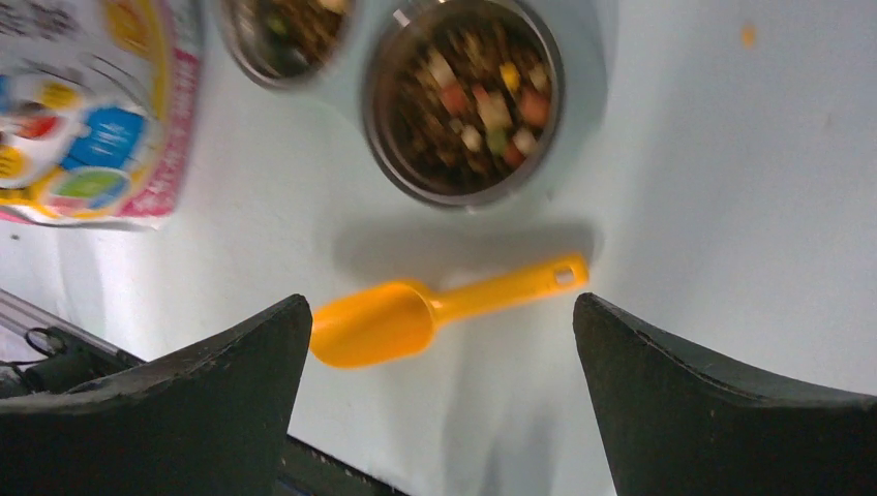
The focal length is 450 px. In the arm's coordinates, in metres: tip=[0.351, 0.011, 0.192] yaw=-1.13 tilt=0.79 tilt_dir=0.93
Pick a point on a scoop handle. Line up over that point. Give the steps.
Scoop handle: pixel (555, 276)
Where the gripper would land: (557, 223)
Error right in the picture ≈ 0.004 m
Error up in the picture ≈ -0.033 m
Picture right, in the arm's axes = (cos(yaw), sin(yaw)) = (cos(-1.13), sin(-1.13)) = (0.427, -0.904)
Picture up, in the arm's axes = (-sin(yaw), cos(yaw)) = (0.904, 0.427)
Move = error right × picture right + error up × picture up = 0.004 × (0.427, -0.904) + (-0.033) × (0.904, 0.427) = (-0.028, -0.018) m
Target = tip + move = (0.351, 0.011) + (-0.028, -0.018) = (0.323, -0.007) m
Length of the move = √((-0.028)² + (-0.018)²) = 0.033 m
Already lined up (within 0.02 m)? 0.033 ≥ 0.02, so no
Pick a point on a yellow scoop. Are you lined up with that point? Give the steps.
Yellow scoop: pixel (375, 328)
Where the gripper would land: (557, 223)
Error right in the picture ≈ -0.138 m
Error up in the picture ≈ -0.090 m
Picture right, in the arm's axes = (cos(yaw), sin(yaw)) = (cos(-1.13), sin(-1.13)) = (0.427, -0.904)
Picture up, in the arm's axes = (-sin(yaw), cos(yaw)) = (0.904, 0.427)
Move = error right × picture right + error up × picture up = -0.138 × (0.427, -0.904) + (-0.090) × (0.904, 0.427) = (-0.140, 0.086) m
Target = tip + move = (0.351, 0.011) + (-0.140, 0.086) = (0.211, 0.097) m
Length of the move = √((-0.140)² + 0.086²) = 0.164 m
Lined up (within 0.02 m)? 0.164 ≥ 0.02, so no
